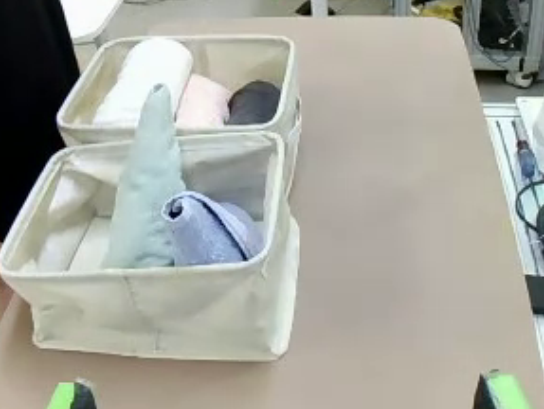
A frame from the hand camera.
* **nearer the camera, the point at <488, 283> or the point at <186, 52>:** The point at <488, 283>
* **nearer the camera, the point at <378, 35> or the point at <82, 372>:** The point at <82, 372>
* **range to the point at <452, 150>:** 93.1 cm
